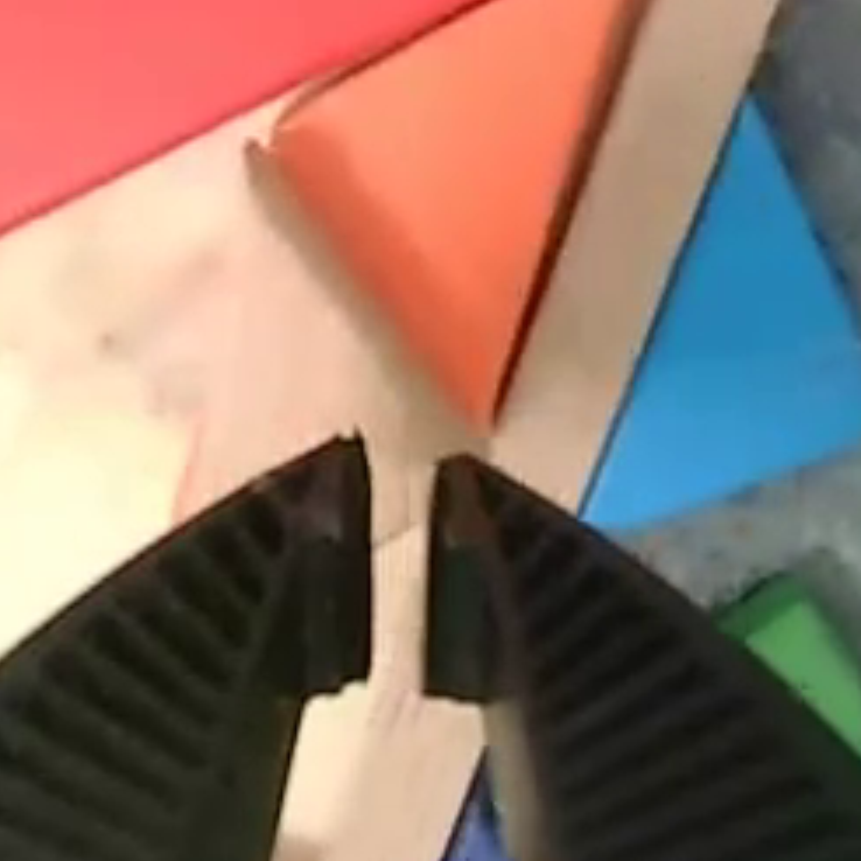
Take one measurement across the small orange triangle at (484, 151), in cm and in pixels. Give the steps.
Actual size ≈ 2.4 cm
Edges: (318, 92), (579, 185)
Apparent size = sqrt((579 - 318)^2 + (185 - 92)^2) = 277 px
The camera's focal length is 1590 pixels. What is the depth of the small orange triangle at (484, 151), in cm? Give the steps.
Distance from the camera = focal length * actual size / apparent size = 1590 * 2.4 / 277 = 13.8 cm
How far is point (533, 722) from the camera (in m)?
0.097
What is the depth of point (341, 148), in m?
0.135
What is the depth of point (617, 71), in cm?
13.5
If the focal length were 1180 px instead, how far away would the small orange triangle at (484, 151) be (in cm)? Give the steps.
Distance from the camera = focal length * actual size / apparent size = 1180 * 2.4 / 277 = 10.2 cm
